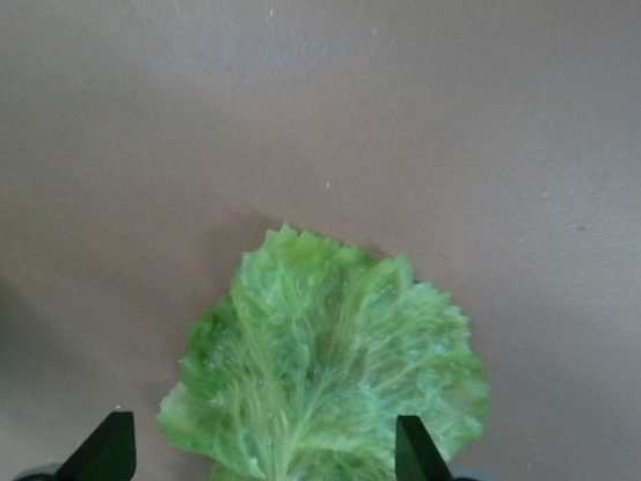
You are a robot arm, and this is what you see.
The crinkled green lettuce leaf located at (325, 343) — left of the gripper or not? No.
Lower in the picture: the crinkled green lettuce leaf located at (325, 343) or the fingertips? The fingertips.
